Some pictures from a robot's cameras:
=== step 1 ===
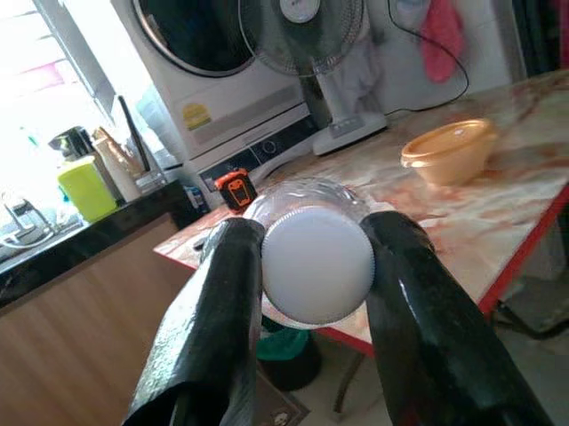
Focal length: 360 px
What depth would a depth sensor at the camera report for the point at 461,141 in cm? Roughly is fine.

48 cm

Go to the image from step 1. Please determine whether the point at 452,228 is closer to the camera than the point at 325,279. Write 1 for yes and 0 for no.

0

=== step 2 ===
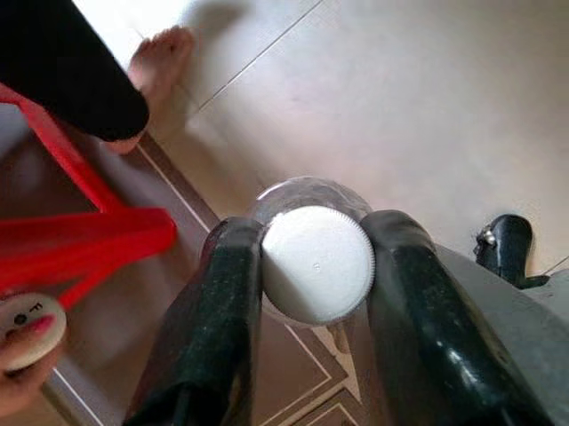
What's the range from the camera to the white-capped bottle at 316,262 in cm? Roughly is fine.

8 cm

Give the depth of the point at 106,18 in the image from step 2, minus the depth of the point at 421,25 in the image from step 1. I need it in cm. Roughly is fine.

-38 cm

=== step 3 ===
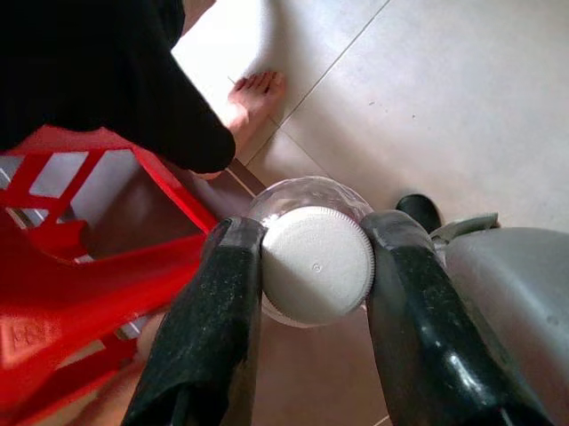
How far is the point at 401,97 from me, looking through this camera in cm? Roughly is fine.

61 cm

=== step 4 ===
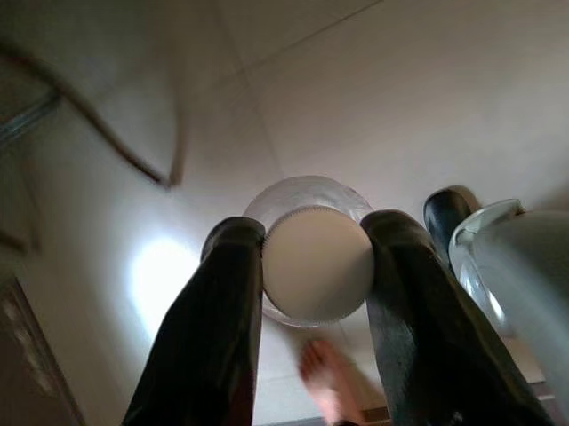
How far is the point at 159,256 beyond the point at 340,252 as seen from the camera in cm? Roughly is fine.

70 cm

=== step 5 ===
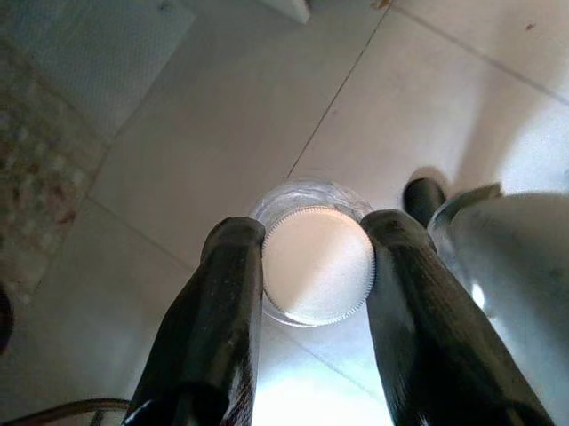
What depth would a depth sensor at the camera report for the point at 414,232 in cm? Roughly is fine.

9 cm

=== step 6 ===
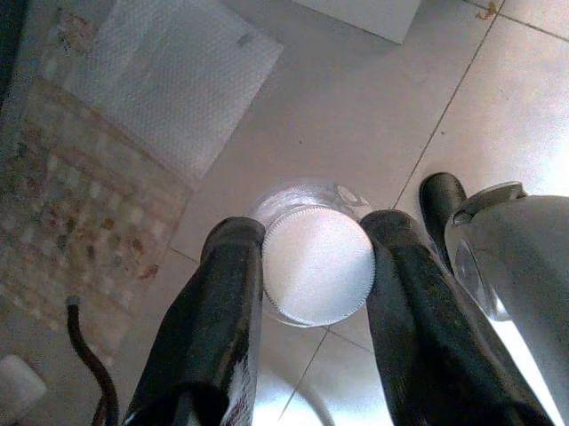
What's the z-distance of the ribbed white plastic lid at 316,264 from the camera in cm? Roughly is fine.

9 cm

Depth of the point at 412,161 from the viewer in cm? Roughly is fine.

59 cm

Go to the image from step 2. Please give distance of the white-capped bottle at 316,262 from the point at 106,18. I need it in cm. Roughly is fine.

73 cm

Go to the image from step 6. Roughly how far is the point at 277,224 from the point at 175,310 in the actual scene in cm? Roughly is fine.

3 cm

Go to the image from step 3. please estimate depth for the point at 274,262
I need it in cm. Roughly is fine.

9 cm

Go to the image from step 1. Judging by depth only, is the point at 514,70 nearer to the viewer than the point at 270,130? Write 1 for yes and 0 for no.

1

